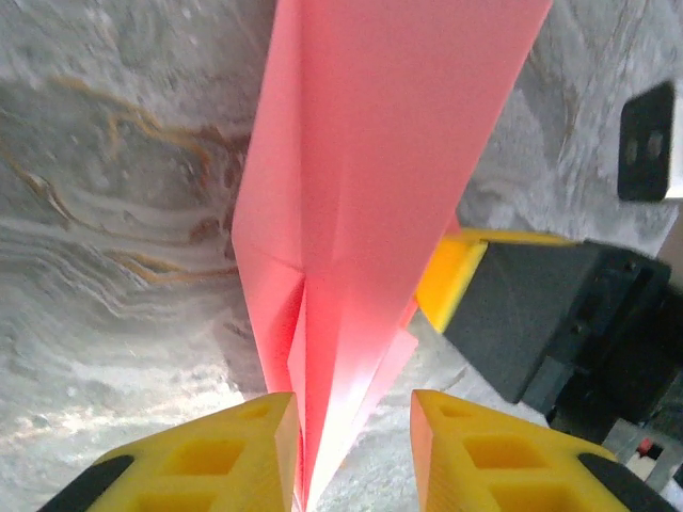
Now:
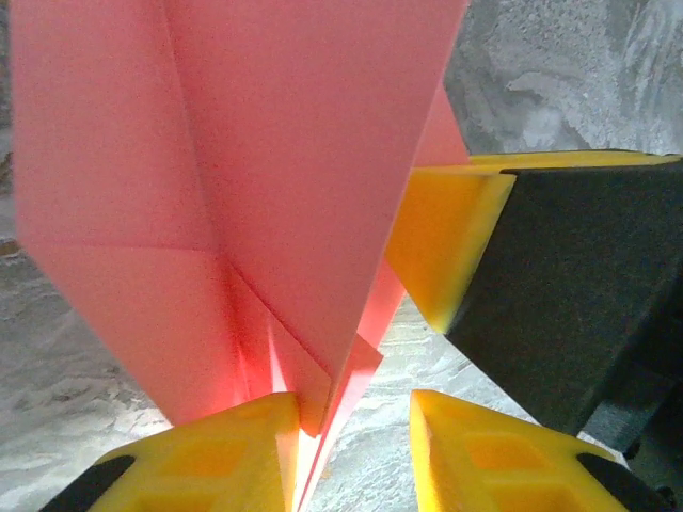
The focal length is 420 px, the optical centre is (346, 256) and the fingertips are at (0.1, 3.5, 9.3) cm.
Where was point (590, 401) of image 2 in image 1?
[525, 380]
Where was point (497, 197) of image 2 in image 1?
[477, 255]
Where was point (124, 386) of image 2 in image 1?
[230, 374]
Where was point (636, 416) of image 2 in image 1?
[551, 391]
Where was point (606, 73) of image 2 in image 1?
[545, 181]
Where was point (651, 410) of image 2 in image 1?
[560, 387]
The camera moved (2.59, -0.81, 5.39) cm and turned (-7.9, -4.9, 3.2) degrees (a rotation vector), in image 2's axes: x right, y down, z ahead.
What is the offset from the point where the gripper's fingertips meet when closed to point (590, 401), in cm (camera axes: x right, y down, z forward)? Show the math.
Match in image 1: (525, 380)
Lens distortion: small
With the camera's turn undone = (525, 380) rotated by (7.9, 4.9, -3.2) degrees = (568, 312)
Parallax in y = 312 − 401 = -89 px
Pixels from centre = 312 − 256 = 56 px
Depth = (focal length × move down − pixels from centre × move ahead) ÷ parallax = (420 × (-0.81) − 56 × 5.39) ÷ (-89) = (-340.2 − 301.84) ÷ (-89) = -642.04 ÷ (-89) = 7.2 cm
Right of the camera = (x − centre x) × depth ÷ focal length = (590 − 346) × 7.2 ÷ 420 = 4.2 cm
Down from the camera = (y − centre y) × depth ÷ focal length = (401 − 256) × 7.2 ÷ 420 = 2.5 cm
From the fingertips = (right, down, depth) − fingertips = (4.2, 2.5, 7.2) − (0.1, 3.5, 9.3) = (4.1, -1.0, -2.1) cm
Between the fingers? maybe
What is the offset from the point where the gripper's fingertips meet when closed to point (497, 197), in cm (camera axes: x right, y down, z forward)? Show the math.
Match in image 1: (477, 255)
Lens distortion: small
With the camera's turn undone = (477, 255) rotated by (7.9, 4.9, -3.2) degrees = (517, 187)
Parallax in x = 517 − 497 = 20 px
Pixels from centre = 517 − 346 = 171 px
Depth = (focal length × move right − pixels from centre × move ahead) ÷ parallax = (420 × 2.59 − 171 × 5.39) ÷ 20 = (1087.8 − 921.69) ÷ 20 = 166.11 ÷ 20 = 8.3 cm
Right of the camera = (x − centre x) × depth ÷ focal length = (497 − 346) × 8.3 ÷ 420 = 3.0 cm
Down from the camera = (y − centre y) × depth ÷ focal length = (197 − 256) × 8.3 ÷ 420 = -1.2 cm
From the fingertips = (right, down, depth) − fingertips = (3.0, -1.2, 8.3) − (0.1, 3.5, 9.3) = (2.9, -4.7, -1.0) cm
Between the fingers? no
